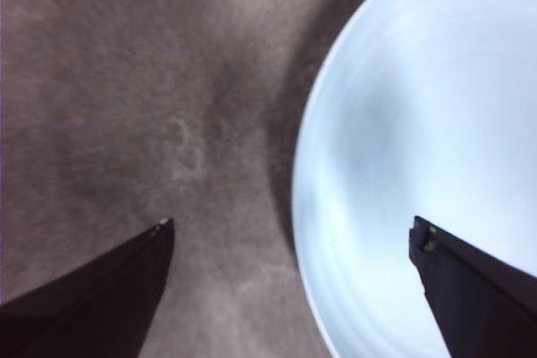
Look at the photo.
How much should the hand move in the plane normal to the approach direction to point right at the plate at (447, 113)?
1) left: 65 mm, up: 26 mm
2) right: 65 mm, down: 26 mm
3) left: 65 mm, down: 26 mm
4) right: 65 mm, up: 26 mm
4
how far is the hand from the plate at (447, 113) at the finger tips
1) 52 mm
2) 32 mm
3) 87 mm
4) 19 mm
3
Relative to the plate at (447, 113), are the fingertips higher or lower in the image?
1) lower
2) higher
1
